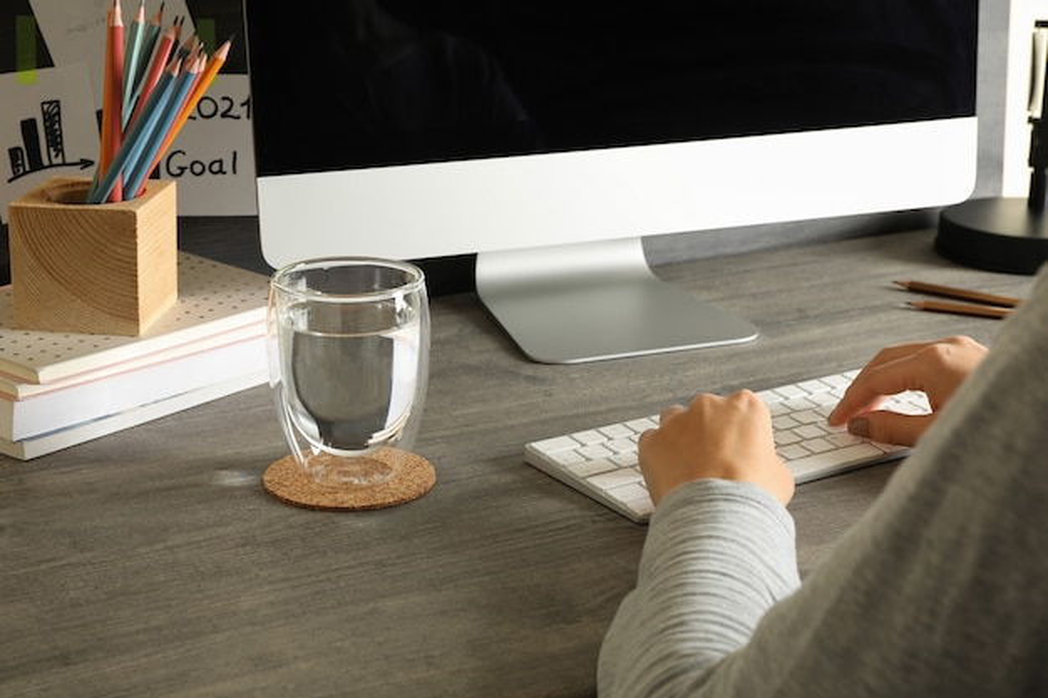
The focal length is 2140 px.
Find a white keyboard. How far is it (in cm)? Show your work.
Position in the image: (792, 442)
Edge pixels: (528, 462), (926, 412)
Size in the image = √((926 - 528)² + (462 - 412)²) = 401 px
True size ≈ 23.2 cm
Depth = focal length × true size / size in the image = 2140 × 23.2 / 401 = 123.8 cm
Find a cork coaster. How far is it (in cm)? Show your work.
Position in the image: (350, 496)
Edge pixels: (265, 487), (436, 481)
Size in the image = √((436 - 265)² + (487 - 481)²) = 171 px
True size ≈ 9.6 cm
Depth = focal length × true size / size in the image = 2140 × 9.6 / 171 = 120.1 cm
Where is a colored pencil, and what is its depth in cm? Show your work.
Position in the image: (191, 102)
Edge pixels: (134, 195), (231, 39)
Size in the image = √((231 - 134)² + (195 - 39)²) = 184 px
True size ≈ 10.9 cm
Depth = focal length × true size / size in the image = 2140 × 10.9 / 184 = 126.8 cm
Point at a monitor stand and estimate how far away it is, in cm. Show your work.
Position in the image: (598, 305)
Edge pixels: (477, 285), (755, 332)
Size in the image = √((755 - 477)² + (332 - 285)²) = 282 px
True size ≈ 19.5 cm
Depth = focal length × true size / size in the image = 2140 × 19.5 / 282 = 148.0 cm
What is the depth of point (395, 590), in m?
1.10
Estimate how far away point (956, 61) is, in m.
1.53
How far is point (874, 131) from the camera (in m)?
1.50
